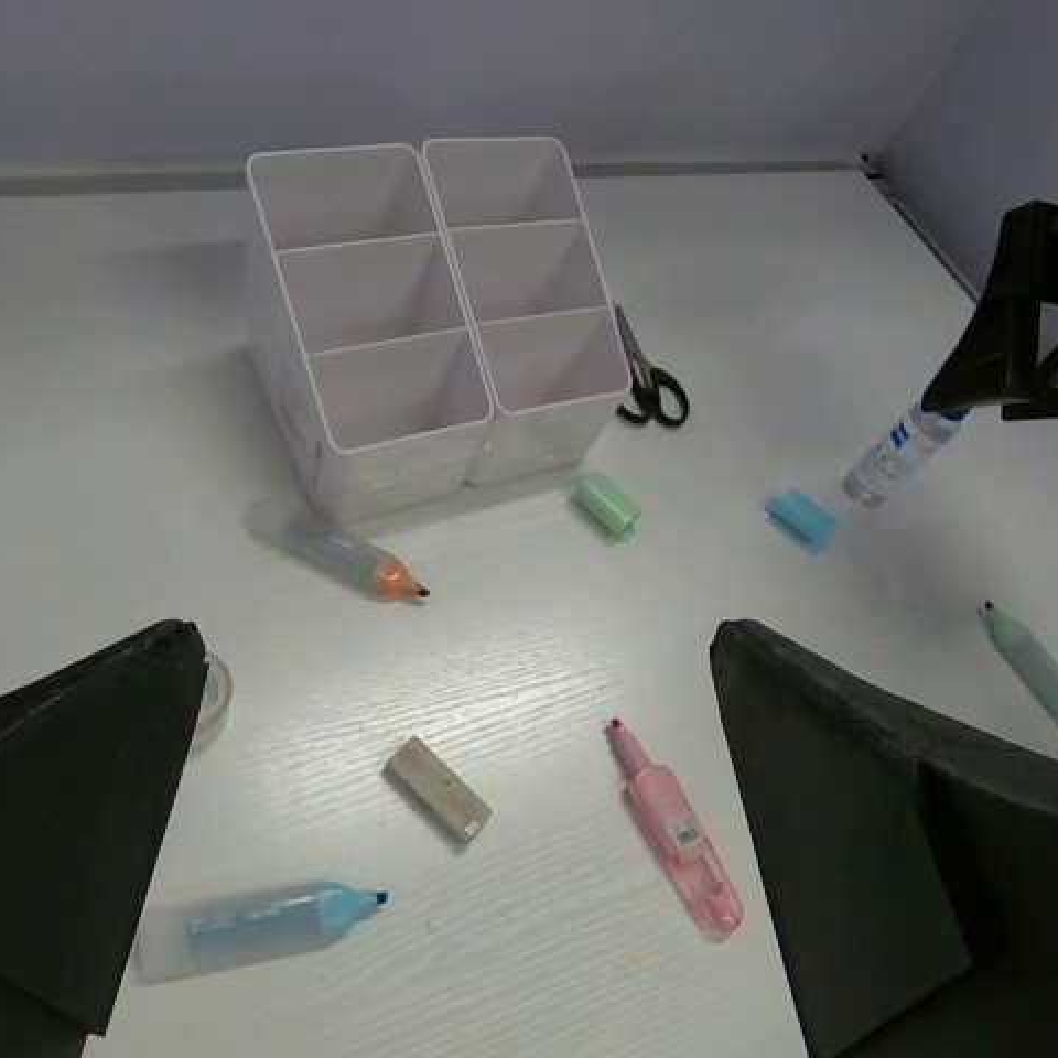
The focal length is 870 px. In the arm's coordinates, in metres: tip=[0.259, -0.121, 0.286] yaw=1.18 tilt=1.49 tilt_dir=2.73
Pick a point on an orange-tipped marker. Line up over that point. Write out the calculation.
Orange-tipped marker: at (303, 534)
Where the gripper would land: (320, 928)
Offset right in the picture ≈ -0.030 m
Offset up in the picture ≈ 0.197 m
Picture right, in the arm's axes = (cos(yaw), sin(yaw)) = (cos(1.18), sin(1.18)) = (0.381, 0.925)
Picture up, in the arm's axes = (-sin(yaw), cos(yaw)) = (-0.925, 0.381)
Move = offset right * picture right + offset up * picture up = -0.030 * (0.381, 0.925) + 0.197 * (-0.925, 0.381) = (-0.194, 0.047) m
Target = tip + move = (0.259, -0.121) + (-0.194, 0.047) = (0.065, -0.074) m
Distance to move = sqrt((-0.194)^2 + 0.047^2) = 0.200 m
Lined up to begin with (within 0.02 m)? 0.200 >= 0.02, so no
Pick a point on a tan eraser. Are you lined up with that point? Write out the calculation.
Tan eraser: at (411, 770)
Where the gripper would land: (320, 928)
Offset right in the picture ≈ 0.036 m
Offset up in the picture ≈ 0.073 m
Picture right, in the arm's axes = (cos(yaw), sin(yaw)) = (cos(1.18), sin(1.18)) = (0.381, 0.925)
Picture up, in the arm's axes = (-sin(yaw), cos(yaw)) = (-0.925, 0.381)
Move = offset right * picture right + offset up * picture up = 0.036 * (0.381, 0.925) + 0.073 * (-0.925, 0.381) = (-0.054, 0.061) m
Target = tip + move = (0.259, -0.121) + (-0.054, 0.061) = (0.205, -0.060) m
Distance to move = sqrt((-0.054)^2 + 0.061^2) = 0.081 m
Lined up (within 0.02 m)? 0.081 >= 0.02, so no
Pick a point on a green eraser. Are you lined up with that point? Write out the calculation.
Green eraser: at (602, 497)
Where the gripper would land: (320, 928)
Offset right in the picture ≈ 0.143 m
Offset up in the picture ≈ 0.249 m
Picture right, in the arm's axes = (cos(yaw), sin(yaw)) = (cos(1.18), sin(1.18)) = (0.381, 0.925)
Picture up, in the arm's axes = (-sin(yaw), cos(yaw)) = (-0.925, 0.381)
Move = offset right * picture right + offset up * picture up = 0.143 * (0.381, 0.925) + 0.249 * (-0.925, 0.381) = (-0.176, 0.227) m
Target = tip + move = (0.259, -0.121) + (-0.176, 0.227) = (0.083, 0.106) m
Distance to move = sqrt((-0.176)^2 + 0.227^2) = 0.287 m
Lined up (within 0.02 m)? 0.287 >= 0.02, so no
